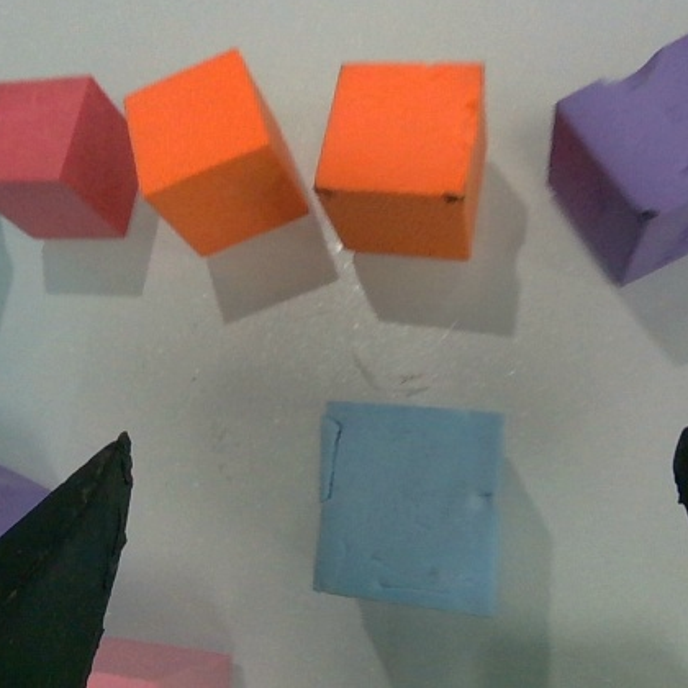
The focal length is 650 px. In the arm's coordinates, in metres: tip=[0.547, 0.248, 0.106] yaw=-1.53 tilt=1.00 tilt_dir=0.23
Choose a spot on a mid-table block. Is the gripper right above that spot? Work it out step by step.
Mid-table block: at (411, 506)
Where the gripper would land: (449, 530)
Offset right in the image ~ -0.011 m
Offset up in the image ~ 0.007 m
Image right, in the arm's axes = (cos(yaw), sin(yaw)) = (cos(-1.53), sin(-1.53)) = (0.041, -0.999)
Image up, in the arm's axes = (-sin(yaw), cos(yaw)) = (0.999, 0.041)
Move = offset right * image right + offset up * image up = -0.011 * (0.041, -0.999) + 0.007 * (0.999, 0.041) = (0.007, 0.011) m
Target = tip + move = (0.547, 0.248) + (0.007, 0.011) = (0.554, 0.259) m
Length of the move = sqrt(0.007**2 + 0.011**2) = 0.013 m
Lined up (within 0.02 m)? 0.013 < 0.02, so yes
